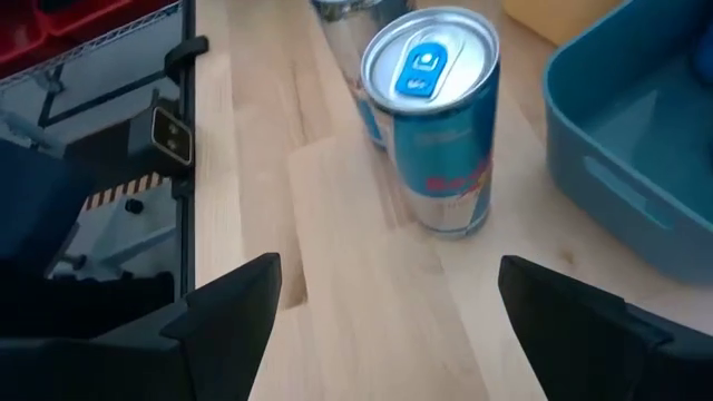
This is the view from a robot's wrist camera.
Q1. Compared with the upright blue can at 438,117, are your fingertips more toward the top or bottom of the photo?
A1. bottom

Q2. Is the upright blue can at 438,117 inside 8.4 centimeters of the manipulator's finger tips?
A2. yep

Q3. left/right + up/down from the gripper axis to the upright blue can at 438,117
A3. 2.0 centimeters to the right, 3.9 centimeters up

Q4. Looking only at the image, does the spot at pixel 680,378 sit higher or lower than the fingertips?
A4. lower

